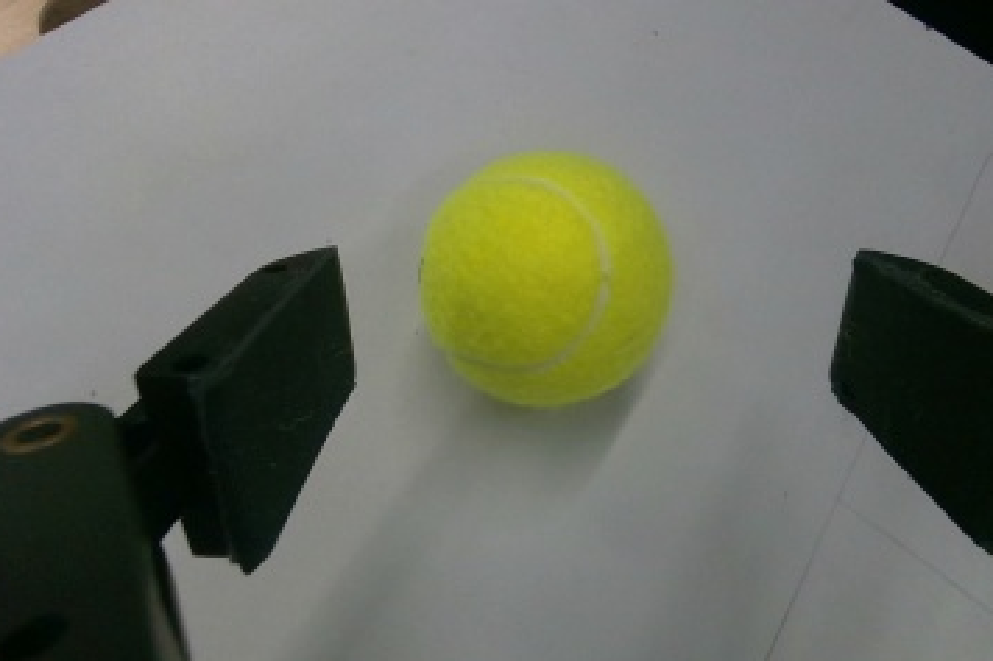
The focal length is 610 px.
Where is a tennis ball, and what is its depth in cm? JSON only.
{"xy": [548, 280], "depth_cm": 13.2}
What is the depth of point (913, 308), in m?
0.083
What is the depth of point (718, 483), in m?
0.184
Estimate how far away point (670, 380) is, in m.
0.195
